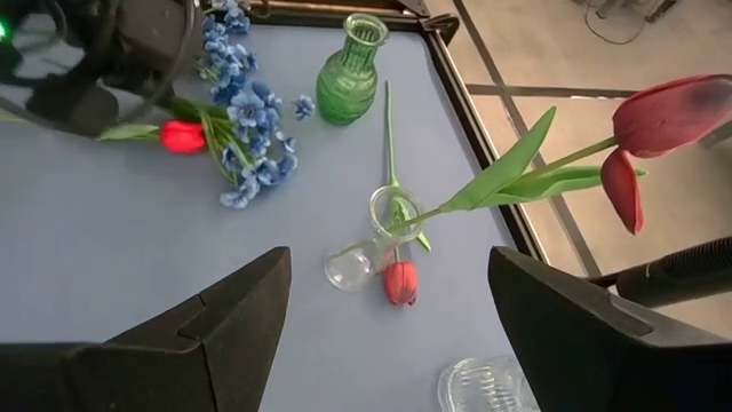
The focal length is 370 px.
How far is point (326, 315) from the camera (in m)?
0.378
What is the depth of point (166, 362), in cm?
4.9
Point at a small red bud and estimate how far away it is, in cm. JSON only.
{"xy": [398, 279], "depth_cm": 39.1}
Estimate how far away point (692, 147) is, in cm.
230.7
